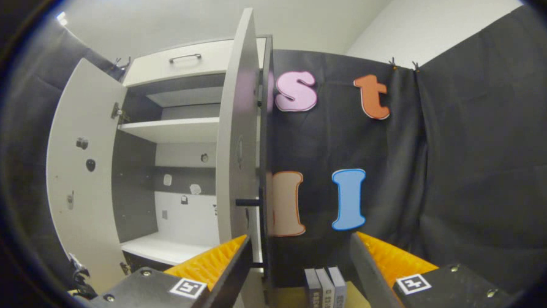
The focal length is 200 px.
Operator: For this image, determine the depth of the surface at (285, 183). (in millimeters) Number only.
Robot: 768
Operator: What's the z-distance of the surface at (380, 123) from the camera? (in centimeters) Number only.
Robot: 78.8
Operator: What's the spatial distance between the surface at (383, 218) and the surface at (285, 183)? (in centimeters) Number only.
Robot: 46.7
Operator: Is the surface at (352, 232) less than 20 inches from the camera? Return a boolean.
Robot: false
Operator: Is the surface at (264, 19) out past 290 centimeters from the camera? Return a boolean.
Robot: false
